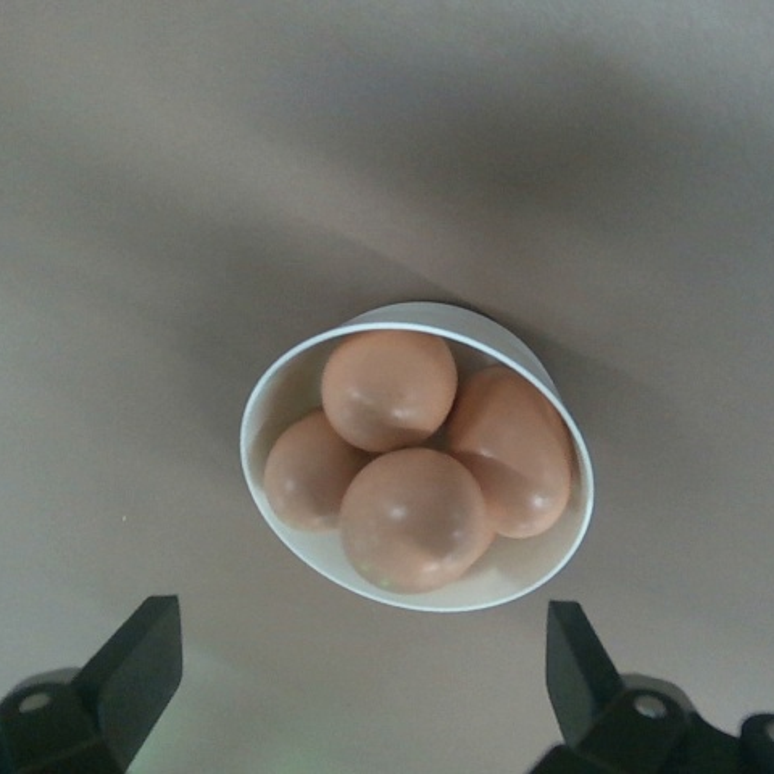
1. If the left and right halves of the photo were swapped, would the part of the bowl at <511, 568> end up in the left half?
A) no
B) yes
B
2. Sorting the image centre and the bowl at <511, 568> by x ascending, which comes first, the centre or the object?
A) the object
B) the centre
B
